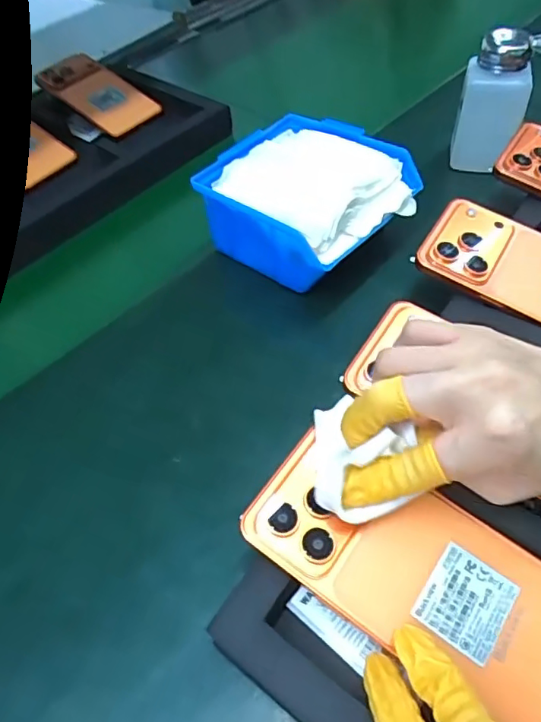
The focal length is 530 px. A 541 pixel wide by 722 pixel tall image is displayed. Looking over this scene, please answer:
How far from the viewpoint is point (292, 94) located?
1.473 m

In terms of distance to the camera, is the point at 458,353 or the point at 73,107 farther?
the point at 73,107

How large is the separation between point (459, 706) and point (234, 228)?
0.325 m

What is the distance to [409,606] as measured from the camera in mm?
243

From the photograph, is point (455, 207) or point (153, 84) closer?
point (455, 207)

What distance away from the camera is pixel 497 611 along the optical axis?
0.788 feet

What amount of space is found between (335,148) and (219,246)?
0.120 metres

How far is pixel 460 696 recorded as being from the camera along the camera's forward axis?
0.201 metres

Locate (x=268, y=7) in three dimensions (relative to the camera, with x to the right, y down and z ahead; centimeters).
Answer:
(-0.4, -72.5, 109.6)

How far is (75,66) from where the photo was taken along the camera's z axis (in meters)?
0.619

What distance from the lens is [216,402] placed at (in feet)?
1.145

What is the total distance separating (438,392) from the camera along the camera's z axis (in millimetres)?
228

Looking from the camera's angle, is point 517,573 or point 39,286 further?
point 39,286

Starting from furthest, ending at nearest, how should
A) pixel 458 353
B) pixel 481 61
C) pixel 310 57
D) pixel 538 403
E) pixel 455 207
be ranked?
1. pixel 310 57
2. pixel 481 61
3. pixel 455 207
4. pixel 458 353
5. pixel 538 403

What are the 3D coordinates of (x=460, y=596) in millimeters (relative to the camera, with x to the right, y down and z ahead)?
(86, 107, 243)

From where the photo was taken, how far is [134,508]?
0.315 meters

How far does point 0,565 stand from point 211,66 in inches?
51.79

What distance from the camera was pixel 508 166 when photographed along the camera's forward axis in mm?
405

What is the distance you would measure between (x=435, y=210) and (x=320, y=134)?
128 mm

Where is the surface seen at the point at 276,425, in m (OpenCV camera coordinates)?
(0.004, 0.041, 0.340)

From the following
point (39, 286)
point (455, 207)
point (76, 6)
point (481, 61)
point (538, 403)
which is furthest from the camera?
point (76, 6)

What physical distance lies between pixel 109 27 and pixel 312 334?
695 millimetres

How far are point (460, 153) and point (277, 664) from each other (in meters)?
0.424
